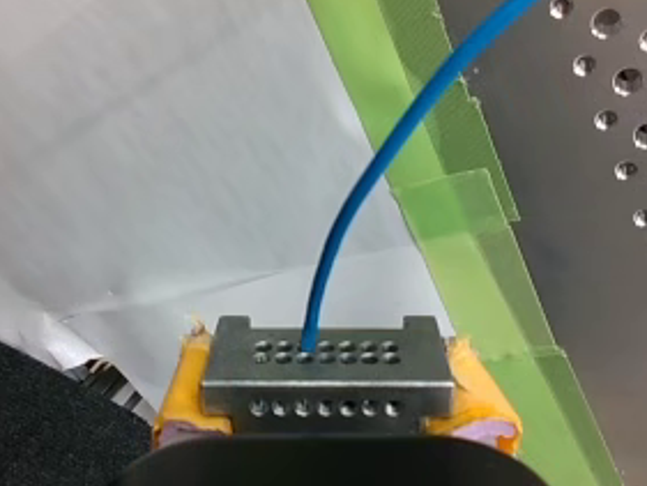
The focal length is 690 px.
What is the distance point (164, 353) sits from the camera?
0.431 m

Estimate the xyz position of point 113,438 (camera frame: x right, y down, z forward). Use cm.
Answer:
(-14.5, 13.6, 47.6)

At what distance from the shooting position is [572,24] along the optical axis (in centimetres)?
21.7

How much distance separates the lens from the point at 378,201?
0.924 feet

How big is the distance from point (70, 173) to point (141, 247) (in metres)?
0.052

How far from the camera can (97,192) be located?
13.98 inches

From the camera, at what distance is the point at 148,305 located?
1.323 ft

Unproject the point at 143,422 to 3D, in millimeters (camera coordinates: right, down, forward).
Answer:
(-129, 129, 492)

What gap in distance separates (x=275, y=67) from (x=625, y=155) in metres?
0.128

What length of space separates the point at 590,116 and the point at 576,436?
0.527 ft

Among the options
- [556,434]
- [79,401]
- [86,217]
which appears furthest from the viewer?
[79,401]

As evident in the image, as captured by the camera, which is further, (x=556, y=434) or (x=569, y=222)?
(x=556, y=434)

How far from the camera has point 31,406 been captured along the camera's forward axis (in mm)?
462

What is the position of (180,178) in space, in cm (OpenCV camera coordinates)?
(-6.7, -3.0, 32.3)

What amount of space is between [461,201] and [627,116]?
0.065m

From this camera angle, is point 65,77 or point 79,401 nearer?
point 65,77

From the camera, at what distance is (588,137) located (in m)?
0.236

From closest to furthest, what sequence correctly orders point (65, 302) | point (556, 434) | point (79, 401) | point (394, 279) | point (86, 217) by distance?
1. point (394, 279)
2. point (556, 434)
3. point (86, 217)
4. point (65, 302)
5. point (79, 401)

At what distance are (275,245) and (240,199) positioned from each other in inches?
1.08

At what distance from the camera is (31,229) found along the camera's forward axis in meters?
0.394

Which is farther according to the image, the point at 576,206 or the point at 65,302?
the point at 65,302

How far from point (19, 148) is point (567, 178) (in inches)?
10.38

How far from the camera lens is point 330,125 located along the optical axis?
0.270m
